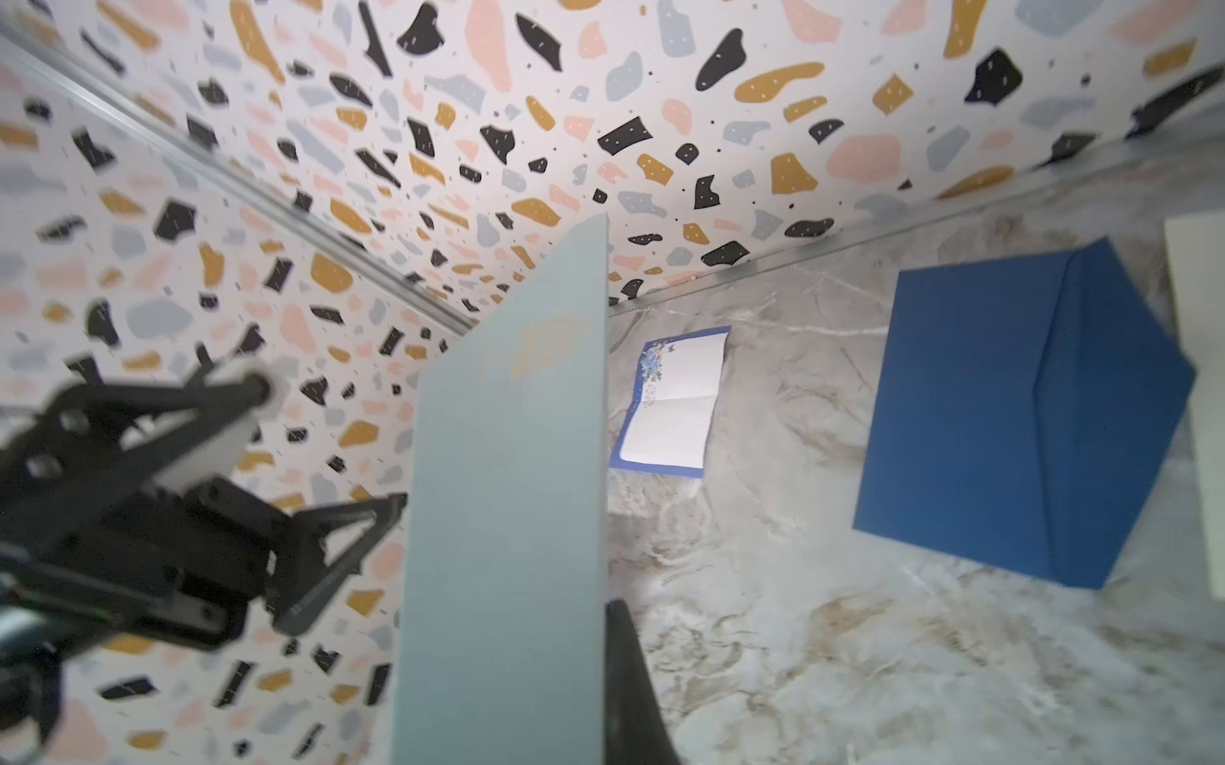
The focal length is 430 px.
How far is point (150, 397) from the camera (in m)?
0.17
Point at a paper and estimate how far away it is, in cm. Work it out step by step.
Location: (661, 444)
Opposite edges: (655, 472), (681, 336)
Size in the image = sqrt((681 - 655)**2 + (472 - 336)**2) = 138 px
True size ~ 16.1 cm
Distance from the camera = focal length * true size / size in the image = 430 * 16.1 / 138 = 50.2 cm
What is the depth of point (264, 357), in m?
0.64
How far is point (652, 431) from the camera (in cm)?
49.5
